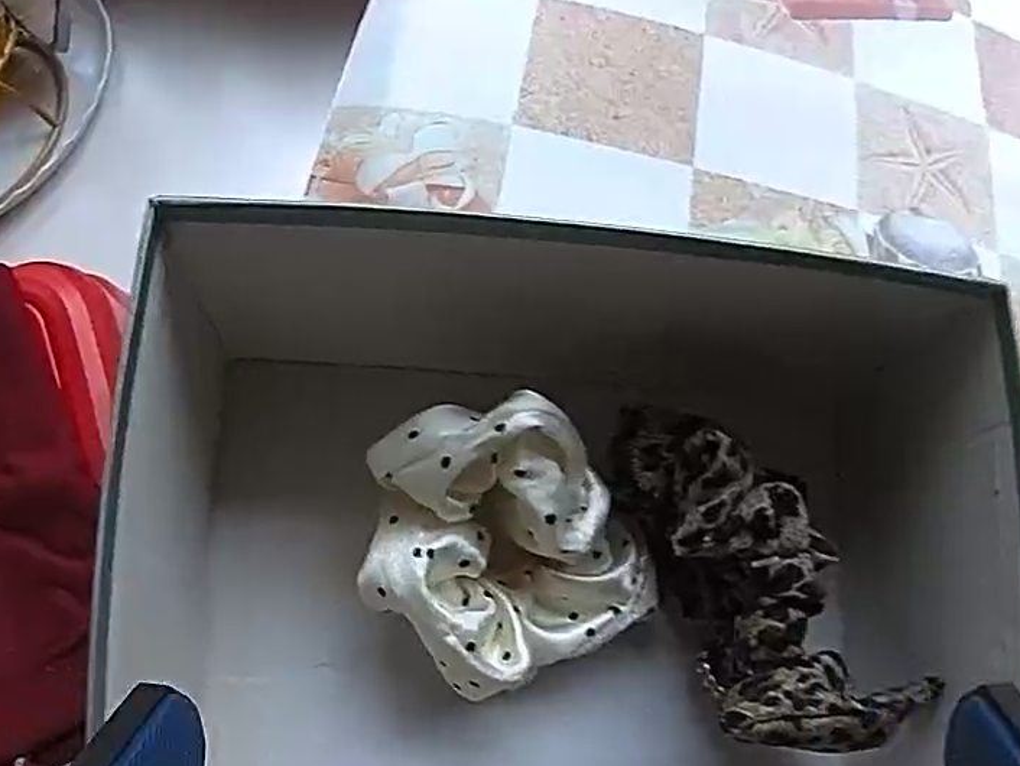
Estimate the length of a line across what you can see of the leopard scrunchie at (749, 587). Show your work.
Actual size: about 10.9 cm
Edge pixels: (624, 412), (863, 749)
Size in the image = sqrt((863 - 624)^2 + (749 - 412)^2) = 413 px
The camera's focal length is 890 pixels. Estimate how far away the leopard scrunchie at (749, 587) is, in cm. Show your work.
Distance = focal length * actual size / size in the image = 890 * 10.9 / 413 = 23.5 cm
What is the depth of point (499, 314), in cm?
22.7
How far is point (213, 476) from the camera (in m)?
0.245
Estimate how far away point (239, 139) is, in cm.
87.5
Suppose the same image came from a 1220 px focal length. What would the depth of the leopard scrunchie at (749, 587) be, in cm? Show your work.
Distance = focal length * actual size / size in the image = 1220 * 10.9 / 413 = 32.2 cm
